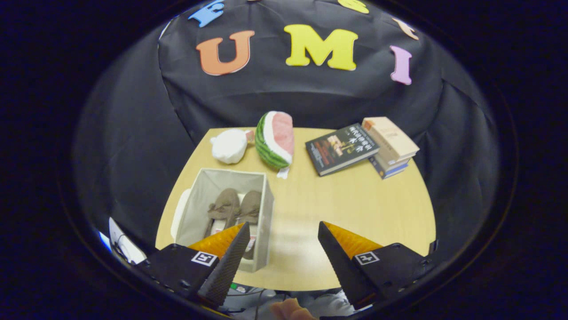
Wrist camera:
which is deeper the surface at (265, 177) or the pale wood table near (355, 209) The pale wood table near (355, 209)
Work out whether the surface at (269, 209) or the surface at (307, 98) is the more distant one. The surface at (307, 98)
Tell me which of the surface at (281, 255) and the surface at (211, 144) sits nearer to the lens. The surface at (281, 255)
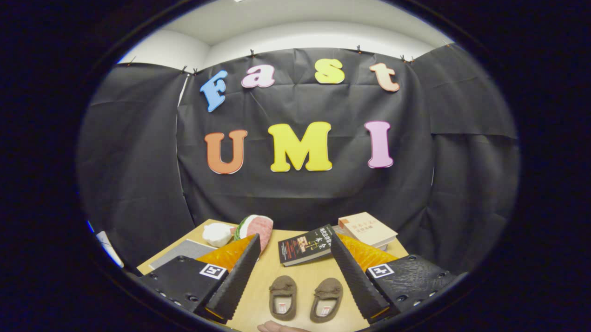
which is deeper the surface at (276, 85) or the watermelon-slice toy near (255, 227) The surface at (276, 85)
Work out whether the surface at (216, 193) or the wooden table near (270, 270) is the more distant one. The surface at (216, 193)
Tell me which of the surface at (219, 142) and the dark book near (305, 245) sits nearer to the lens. The dark book near (305, 245)
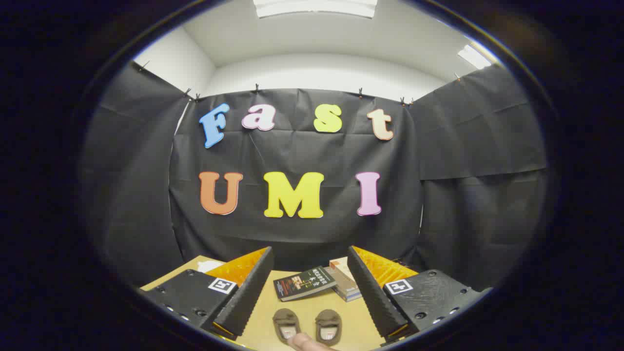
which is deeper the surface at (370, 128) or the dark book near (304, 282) The surface at (370, 128)
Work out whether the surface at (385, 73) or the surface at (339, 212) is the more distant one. The surface at (385, 73)
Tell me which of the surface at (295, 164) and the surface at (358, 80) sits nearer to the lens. The surface at (295, 164)
